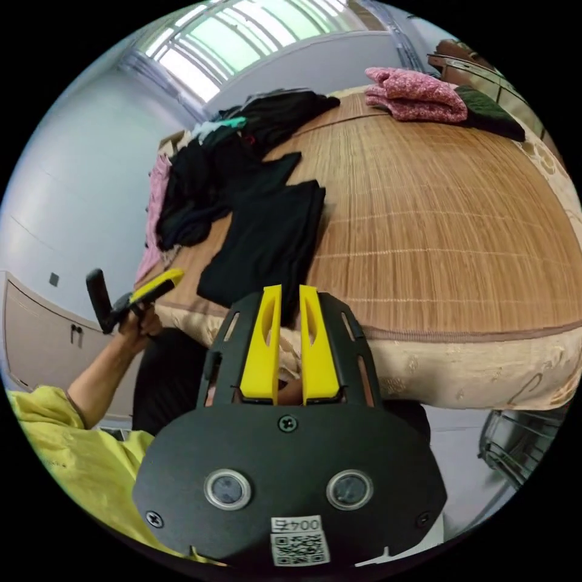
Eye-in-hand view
The photo places the spot at pixel 393,315 at a depth of 19 cm.
The spot at pixel 323,207 lies at roughly 33 cm from the camera.
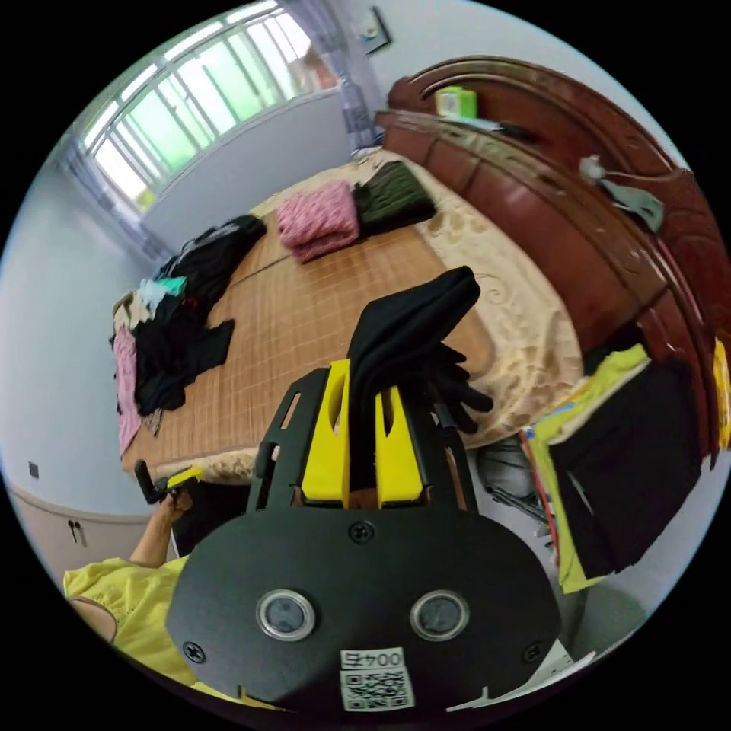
The photo places the spot at pixel 499,253 at a depth of 49 cm.
The spot at pixel 344,264 lies at roughly 75 cm from the camera.
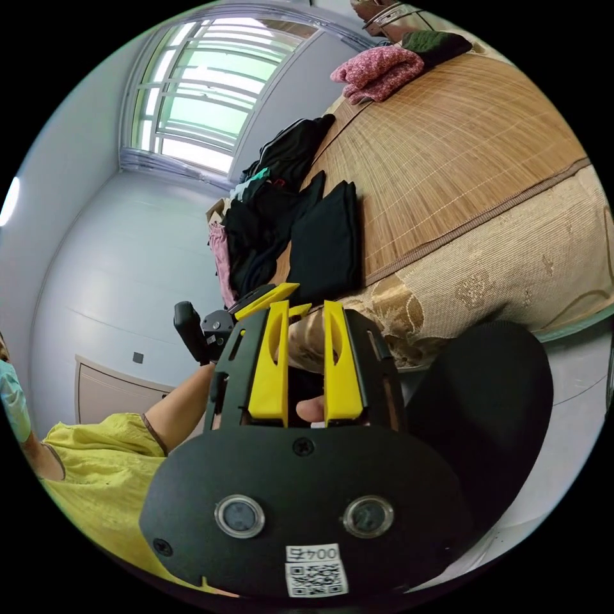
The photo places the spot at pixel 201,217 at a depth of 227 cm.
The spot at pixel 454,330 lies at roughly 18 cm from the camera.
